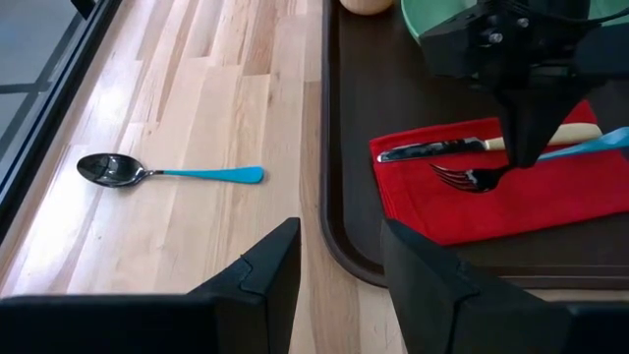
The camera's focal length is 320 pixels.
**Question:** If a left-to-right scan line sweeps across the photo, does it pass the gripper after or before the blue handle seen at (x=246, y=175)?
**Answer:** after

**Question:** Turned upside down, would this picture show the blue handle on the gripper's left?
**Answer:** no

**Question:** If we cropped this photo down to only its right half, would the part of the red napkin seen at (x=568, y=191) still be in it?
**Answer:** yes

